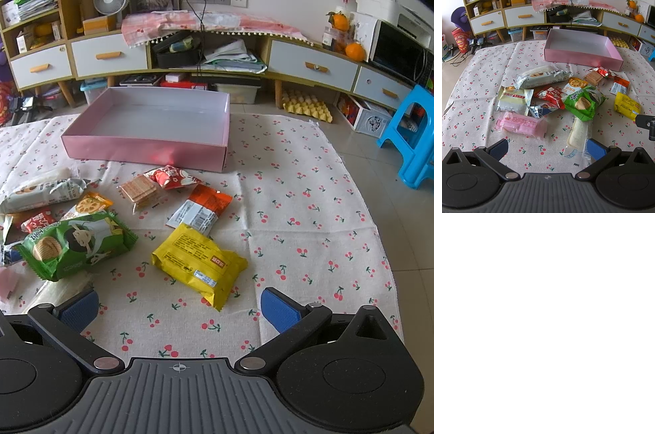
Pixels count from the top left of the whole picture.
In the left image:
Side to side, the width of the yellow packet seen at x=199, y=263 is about 5.4 centimeters.
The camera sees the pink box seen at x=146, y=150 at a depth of 33.7 centimeters.
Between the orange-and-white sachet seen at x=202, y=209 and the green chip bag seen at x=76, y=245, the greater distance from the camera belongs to the orange-and-white sachet.
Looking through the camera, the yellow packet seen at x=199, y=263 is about 24.3 centimeters away.
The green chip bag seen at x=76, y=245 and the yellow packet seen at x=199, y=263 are 12.0 centimeters apart.
